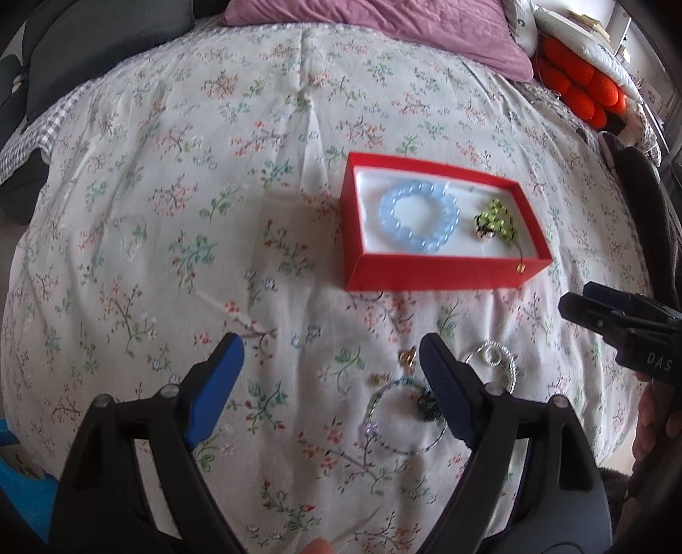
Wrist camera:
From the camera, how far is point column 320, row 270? 0.200 meters.
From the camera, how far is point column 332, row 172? 0.243 meters.
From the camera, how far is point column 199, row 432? 0.061 meters.
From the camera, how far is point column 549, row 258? 0.168 meters.
